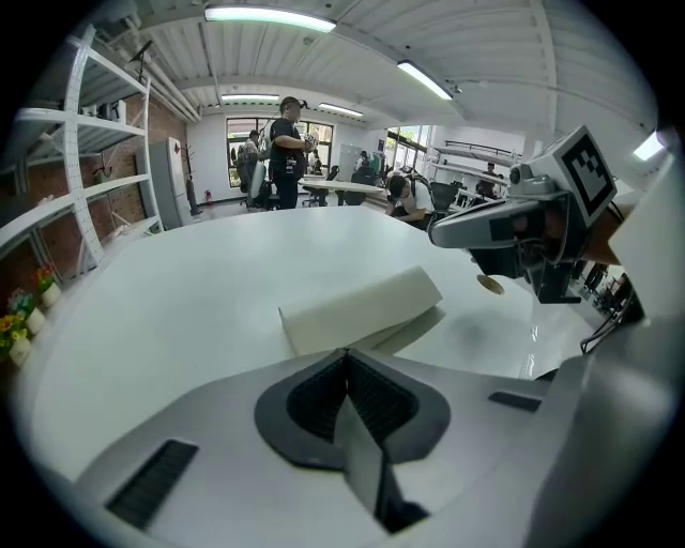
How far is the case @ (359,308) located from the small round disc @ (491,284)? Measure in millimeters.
274
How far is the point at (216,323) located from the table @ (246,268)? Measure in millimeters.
100
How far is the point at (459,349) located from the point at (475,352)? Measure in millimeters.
20
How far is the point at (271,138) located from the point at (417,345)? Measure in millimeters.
1968
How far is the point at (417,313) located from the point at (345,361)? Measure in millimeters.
92
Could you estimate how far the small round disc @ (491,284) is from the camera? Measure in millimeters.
235
